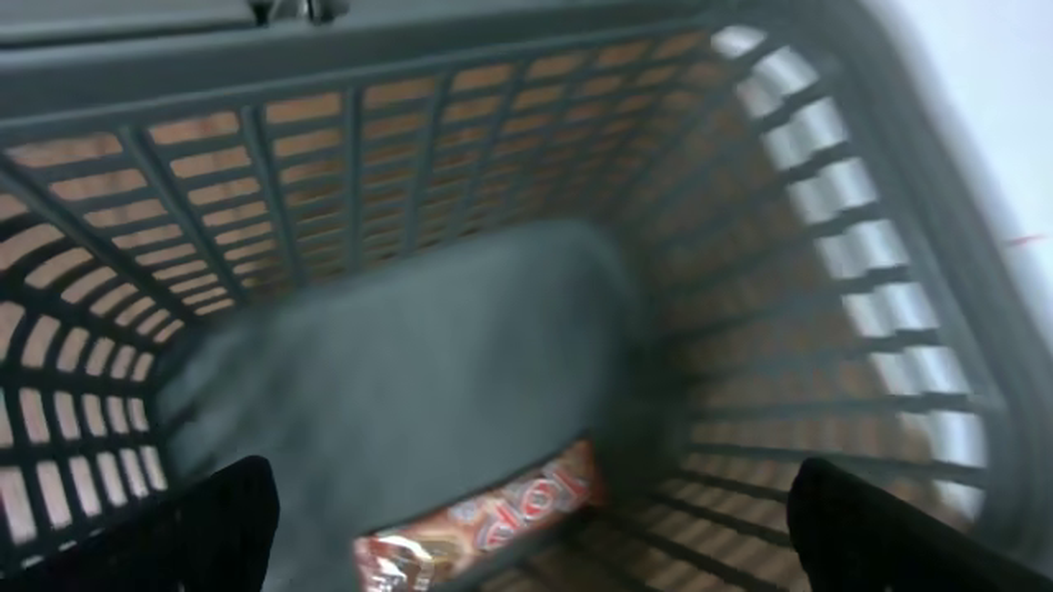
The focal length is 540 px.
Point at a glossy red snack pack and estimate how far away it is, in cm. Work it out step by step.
Location: (415, 556)
Opposite edges: (468, 498), (492, 552)
Size in the image = sqrt((492 - 468)^2 + (552 - 498)^2) = 59 px
Actual size ≈ 4.1 cm
Depth = focal length * actual size / size in the image = 540 * 4.1 / 59 = 37.5 cm
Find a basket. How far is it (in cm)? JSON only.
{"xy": [242, 161], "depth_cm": 20.7}
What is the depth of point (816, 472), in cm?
8.7
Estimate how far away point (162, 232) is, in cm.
23.0
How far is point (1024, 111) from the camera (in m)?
0.417
